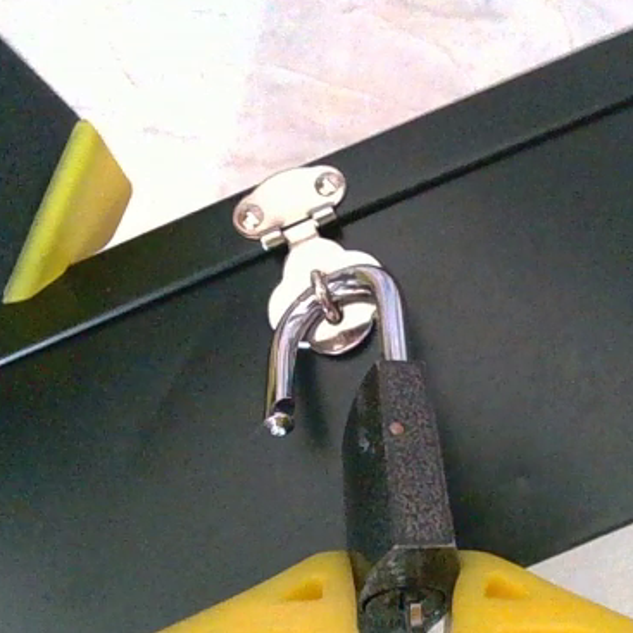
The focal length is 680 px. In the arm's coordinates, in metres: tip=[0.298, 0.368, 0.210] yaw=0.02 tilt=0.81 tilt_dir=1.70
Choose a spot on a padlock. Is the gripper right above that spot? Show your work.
Padlock: at (399, 475)
Where the gripper would land: (401, 594)
Error right in the image ≈ 0.001 m
Error up in the image ≈ 0.014 m
Image right, in the arm's axes = (cos(yaw), sin(yaw)) = (cos(0.02), sin(0.02)) = (1.000, 0.020)
Image up, in the arm's axes = (-sin(yaw), cos(yaw)) = (-0.020, 1.000)
Move = error right * image right + error up * image up = 0.001 * (1.000, 0.020) + 0.014 * (-0.020, 1.000) = (0.001, 0.014) m
Target = tip + move = (0.298, 0.368) + (0.001, 0.014) = (0.299, 0.382) m
Length of the move = sqrt(0.001^2 + 0.014^2) = 0.014 m
Lined up (within 0.02 m)? 0.014 < 0.02, so yes
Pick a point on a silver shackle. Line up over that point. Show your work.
Silver shackle: at (347, 294)
Where the gripper would land: (401, 594)
Error right in the image ≈ -0.011 m
Error up in the image ≈ 0.051 m
Image right, in the arm's axes = (cos(yaw), sin(yaw)) = (cos(0.02), sin(0.02)) = (1.000, 0.020)
Image up, in the arm's axes = (-sin(yaw), cos(yaw)) = (-0.020, 1.000)
Move = error right * image right + error up * image up = -0.011 * (1.000, 0.020) + 0.051 * (-0.020, 1.000) = (-0.012, 0.051) m
Target = tip + move = (0.298, 0.368) + (-0.012, 0.051) = (0.286, 0.419) m
Length of the move = sqrt((-0.012)^2 + 0.051^2) = 0.052 m
Lined up before moving (within 0.02 m)? 0.052 >= 0.02, so no
